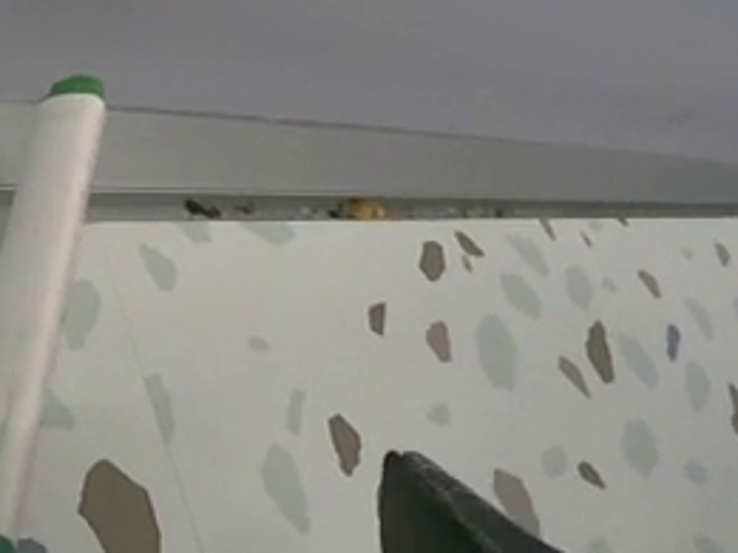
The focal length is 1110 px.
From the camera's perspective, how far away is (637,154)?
1.429ft

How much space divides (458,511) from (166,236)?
113 mm

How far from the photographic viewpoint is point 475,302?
28.7 centimetres

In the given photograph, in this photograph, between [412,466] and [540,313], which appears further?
[540,313]

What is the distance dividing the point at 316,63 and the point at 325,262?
0.056m

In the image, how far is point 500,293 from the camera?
29.6 cm

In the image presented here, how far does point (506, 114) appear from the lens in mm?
358

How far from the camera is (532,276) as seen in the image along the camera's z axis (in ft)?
1.027

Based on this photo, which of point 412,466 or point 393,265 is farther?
point 393,265

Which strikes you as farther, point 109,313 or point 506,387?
point 506,387

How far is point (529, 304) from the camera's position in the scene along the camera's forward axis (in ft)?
1.001

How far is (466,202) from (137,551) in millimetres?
185

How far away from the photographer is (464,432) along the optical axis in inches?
10.17

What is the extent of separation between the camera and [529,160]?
37.7 centimetres

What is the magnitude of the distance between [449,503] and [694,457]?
232 mm

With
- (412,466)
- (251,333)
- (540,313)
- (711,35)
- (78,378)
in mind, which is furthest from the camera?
(711,35)

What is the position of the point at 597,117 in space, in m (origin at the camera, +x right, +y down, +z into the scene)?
(0.077, -0.054, 0.396)

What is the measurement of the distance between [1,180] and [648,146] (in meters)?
0.302

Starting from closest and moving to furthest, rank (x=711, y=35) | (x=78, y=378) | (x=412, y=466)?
(x=412, y=466) < (x=78, y=378) < (x=711, y=35)

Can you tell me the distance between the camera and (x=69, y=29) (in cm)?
21.4

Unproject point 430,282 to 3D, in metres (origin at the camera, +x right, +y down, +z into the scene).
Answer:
(0.014, 0.001, 0.275)

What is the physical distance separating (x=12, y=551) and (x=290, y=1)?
0.452 ft

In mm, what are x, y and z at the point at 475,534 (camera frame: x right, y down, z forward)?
(10, 25, 111)
